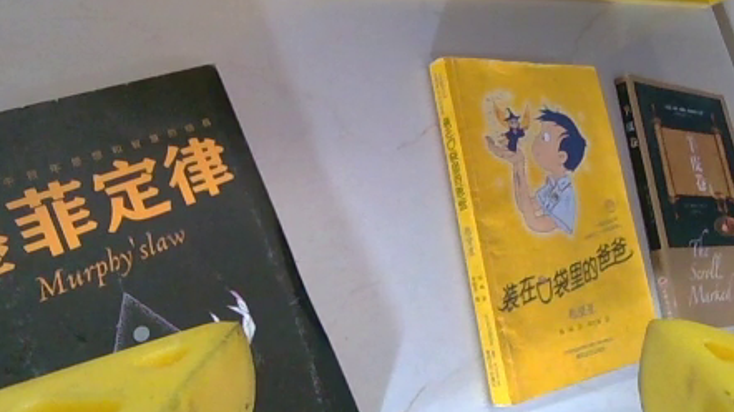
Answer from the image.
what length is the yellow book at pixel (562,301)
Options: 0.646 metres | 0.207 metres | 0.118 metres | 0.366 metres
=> 0.207 metres
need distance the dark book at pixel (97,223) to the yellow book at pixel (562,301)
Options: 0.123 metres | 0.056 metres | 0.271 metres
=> 0.271 metres
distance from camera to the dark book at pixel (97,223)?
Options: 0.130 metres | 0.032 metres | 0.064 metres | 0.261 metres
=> 0.261 metres
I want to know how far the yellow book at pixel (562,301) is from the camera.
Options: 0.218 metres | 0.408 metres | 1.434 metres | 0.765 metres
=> 0.408 metres
